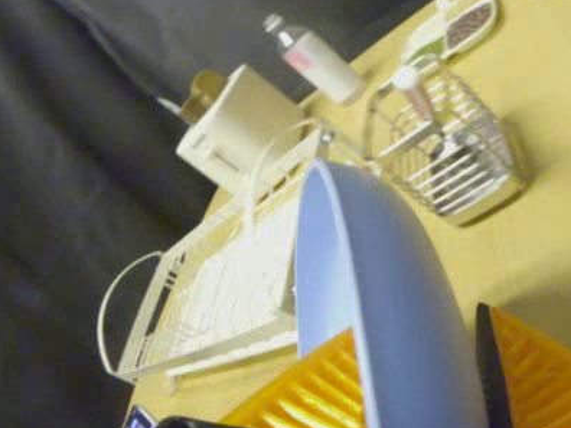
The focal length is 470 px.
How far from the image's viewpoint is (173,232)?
1.130 m

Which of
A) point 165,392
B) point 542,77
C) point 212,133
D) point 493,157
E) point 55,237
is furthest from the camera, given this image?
point 55,237

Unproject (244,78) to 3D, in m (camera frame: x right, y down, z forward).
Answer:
(-0.081, -0.263, 0.798)

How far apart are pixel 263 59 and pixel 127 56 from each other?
39.4 centimetres

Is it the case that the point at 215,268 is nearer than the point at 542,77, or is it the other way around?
the point at 542,77

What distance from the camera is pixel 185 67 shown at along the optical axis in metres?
1.193

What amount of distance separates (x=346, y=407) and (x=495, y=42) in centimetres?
51.6

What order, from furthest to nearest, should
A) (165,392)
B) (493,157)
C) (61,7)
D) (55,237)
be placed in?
1. (61,7)
2. (55,237)
3. (165,392)
4. (493,157)

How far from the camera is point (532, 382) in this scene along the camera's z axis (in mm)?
94

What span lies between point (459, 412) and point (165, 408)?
633mm

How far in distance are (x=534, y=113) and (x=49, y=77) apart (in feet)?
3.694

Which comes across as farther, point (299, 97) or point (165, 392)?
point (299, 97)

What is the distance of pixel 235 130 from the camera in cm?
71.2

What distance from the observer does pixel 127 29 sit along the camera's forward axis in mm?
1140

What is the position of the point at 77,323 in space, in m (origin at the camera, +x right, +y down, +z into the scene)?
(-0.474, 0.286, 0.938)

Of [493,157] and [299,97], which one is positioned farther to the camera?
[299,97]

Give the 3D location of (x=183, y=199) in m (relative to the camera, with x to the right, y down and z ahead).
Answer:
(-0.257, -0.032, 1.174)

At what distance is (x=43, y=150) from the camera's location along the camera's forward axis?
1008 mm

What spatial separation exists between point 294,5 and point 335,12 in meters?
0.098

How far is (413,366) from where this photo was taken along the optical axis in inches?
3.39

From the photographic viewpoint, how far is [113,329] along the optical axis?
97.3cm

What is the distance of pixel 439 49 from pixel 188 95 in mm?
845

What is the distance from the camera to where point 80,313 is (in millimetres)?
949
